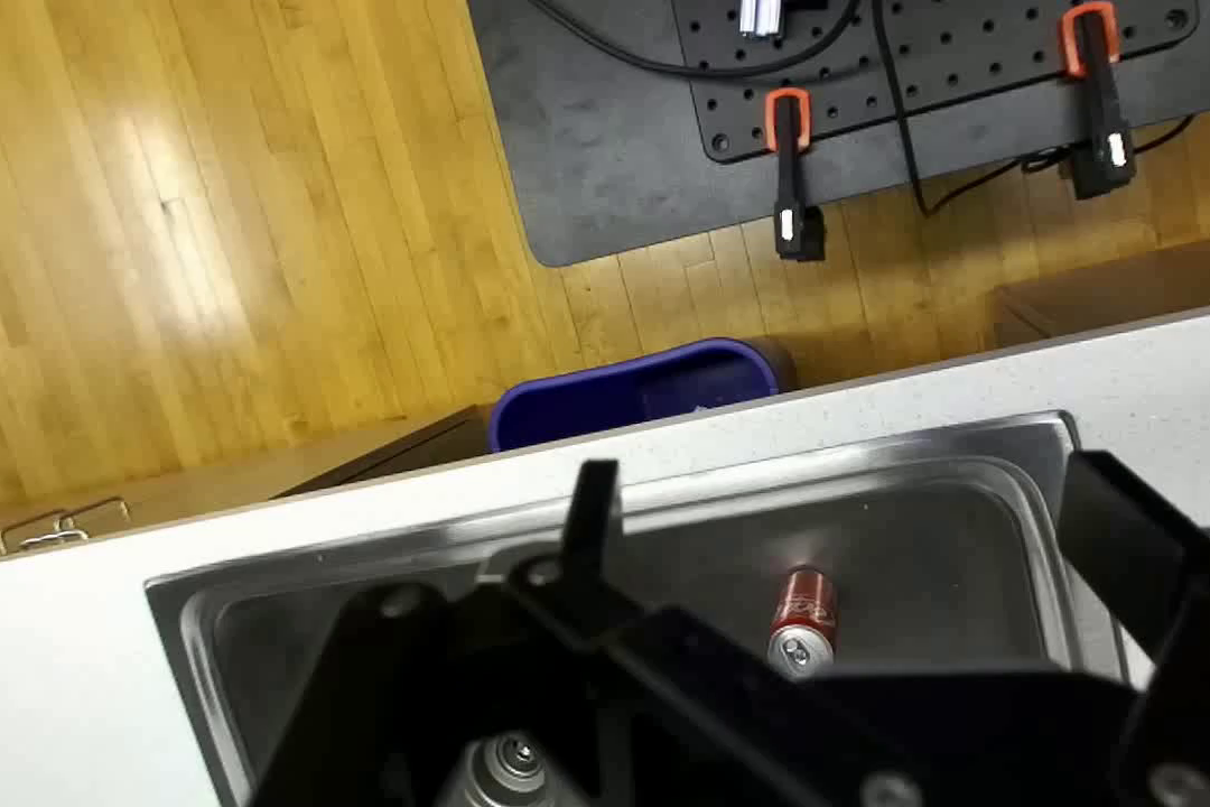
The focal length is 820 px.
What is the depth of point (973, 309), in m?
1.411
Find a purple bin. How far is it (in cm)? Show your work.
Location: (636, 387)
Edge pixels: (490, 419), (776, 359)
Size in the image = sqrt((776 - 490)^2 + (419 - 359)^2) = 292 px
Physical size: about 42.6 cm
Depth = focal length * physical size / size in the image = 820 * 42.6 / 292 = 119.6 cm
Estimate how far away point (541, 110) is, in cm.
62.5
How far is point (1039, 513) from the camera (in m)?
0.578
